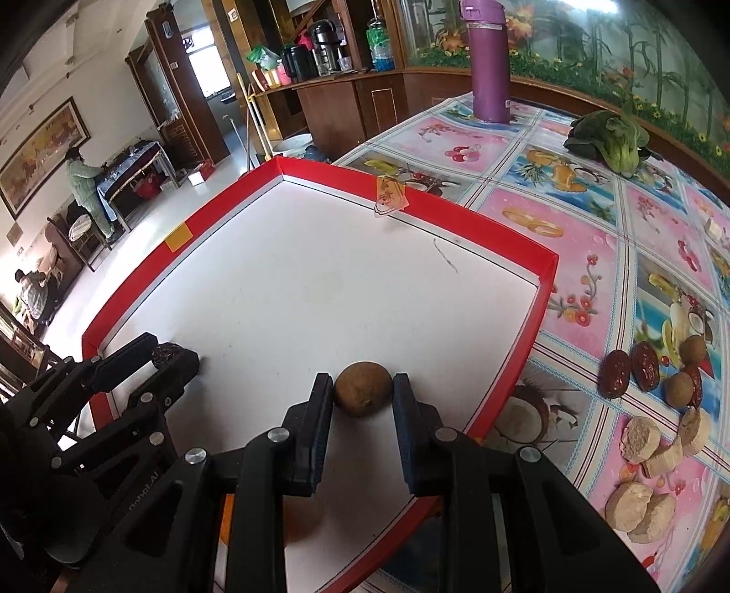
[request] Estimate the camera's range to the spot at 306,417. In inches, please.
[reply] It's about 3.5 inches away.
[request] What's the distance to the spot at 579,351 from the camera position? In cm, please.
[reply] The spot at 579,351 sits about 12.3 centimeters away.
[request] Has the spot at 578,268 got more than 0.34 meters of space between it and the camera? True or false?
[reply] False
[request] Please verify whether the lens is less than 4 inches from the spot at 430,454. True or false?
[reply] True
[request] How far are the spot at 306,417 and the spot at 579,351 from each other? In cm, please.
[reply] It comes to 14.6 centimeters.
